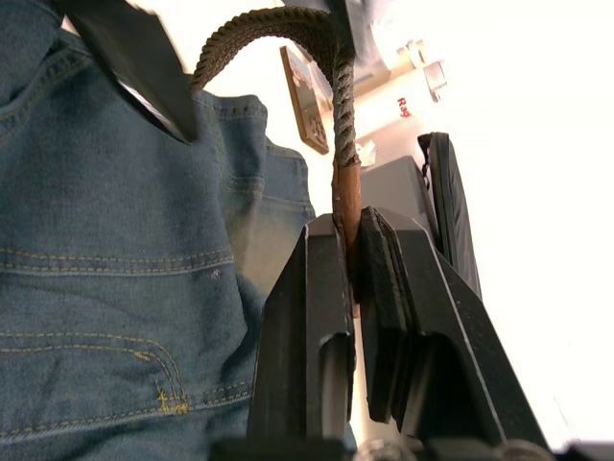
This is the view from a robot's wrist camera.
| point (522, 325) distance to camera | 52.8 centimeters. |
| distance camera to point (139, 343) | 19.9 centimeters. |
| point (544, 348) distance from lens | 50.6 centimeters. |
| point (51, 97) depth (from camera) | 19.2 centimeters. |
